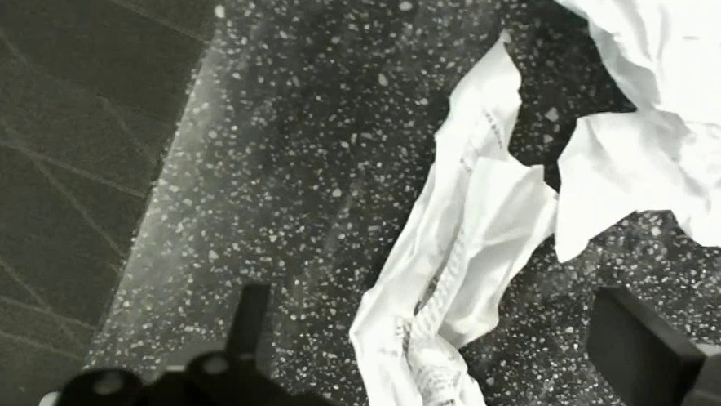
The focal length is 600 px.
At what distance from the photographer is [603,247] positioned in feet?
0.880

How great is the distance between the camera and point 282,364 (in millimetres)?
263

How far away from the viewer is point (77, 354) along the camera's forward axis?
1208 mm

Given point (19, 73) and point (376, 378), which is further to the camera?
point (19, 73)

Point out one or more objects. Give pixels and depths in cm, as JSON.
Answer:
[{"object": "long creased scrap", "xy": [447, 243], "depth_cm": 25.1}, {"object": "bigger crumpled scrap", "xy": [716, 113], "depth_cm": 20.6}]

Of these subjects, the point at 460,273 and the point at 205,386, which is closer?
the point at 205,386

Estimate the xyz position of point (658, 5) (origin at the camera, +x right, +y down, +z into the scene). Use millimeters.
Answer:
(94, -63, 200)

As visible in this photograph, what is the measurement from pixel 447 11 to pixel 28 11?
3.176ft

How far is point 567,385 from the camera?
292 mm

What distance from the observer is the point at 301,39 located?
0.712 feet

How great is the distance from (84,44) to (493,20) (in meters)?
0.943

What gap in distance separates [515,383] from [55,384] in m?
1.224

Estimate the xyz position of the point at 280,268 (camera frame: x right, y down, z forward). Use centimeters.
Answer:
(-3.4, 2.7, 24.6)

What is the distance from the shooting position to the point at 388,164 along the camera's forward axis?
0.238m

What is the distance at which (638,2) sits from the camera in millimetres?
200

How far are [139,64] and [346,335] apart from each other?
892 millimetres

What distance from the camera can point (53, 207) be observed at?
1084mm

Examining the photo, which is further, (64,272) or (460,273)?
(64,272)
